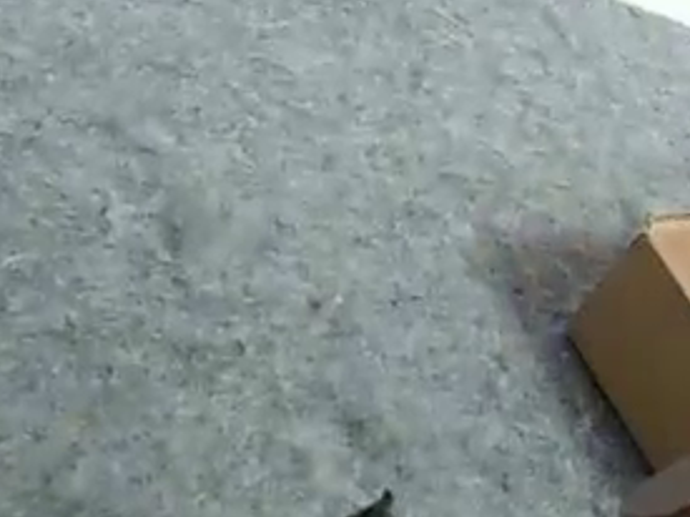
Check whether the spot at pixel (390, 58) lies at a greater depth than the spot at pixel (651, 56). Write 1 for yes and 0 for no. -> 0
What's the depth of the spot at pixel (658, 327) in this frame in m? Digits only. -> 0.28
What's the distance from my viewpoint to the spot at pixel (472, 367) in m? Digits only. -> 0.28
